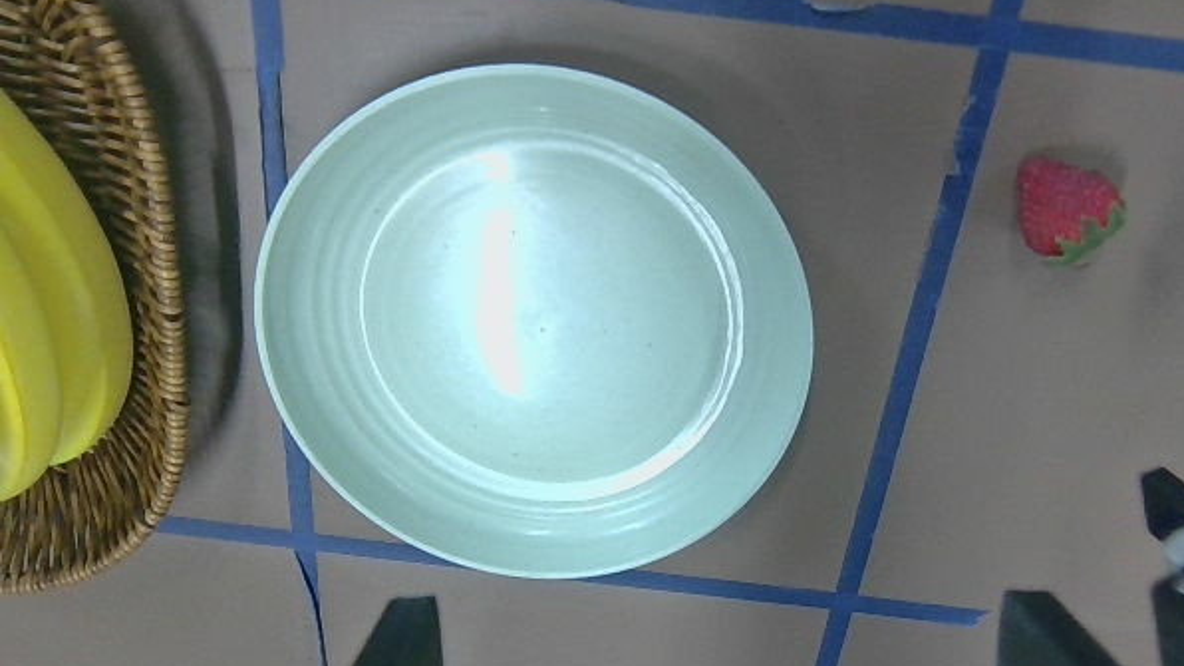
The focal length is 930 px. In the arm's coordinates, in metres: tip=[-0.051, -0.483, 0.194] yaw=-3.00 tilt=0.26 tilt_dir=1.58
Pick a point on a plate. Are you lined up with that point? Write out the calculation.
Plate: pixel (537, 315)
Spot straight below the gripper: (711, 261)
Offset right in the picture ≈ -0.063 m
Offset up in the picture ≈ -0.020 m
Picture right, in the arm's axes = (cos(yaw), sin(yaw)) = (cos(-3.00), sin(-3.00)) = (-0.990, -0.141)
Picture up, in the arm's axes = (-sin(yaw), cos(yaw)) = (0.141, -0.990)
Move = offset right × picture right + offset up × picture up = -0.063 × (-0.990, -0.141) + (-0.020) × (0.141, -0.990) = (0.060, 0.029) m
Target = tip + move = (-0.051, -0.483) + (0.060, 0.029) = (0.009, -0.454) m
Length of the move = √(0.060² + 0.029²) = 0.067 m
Lined up (within 0.02 m)? 0.067 ≥ 0.02, so no
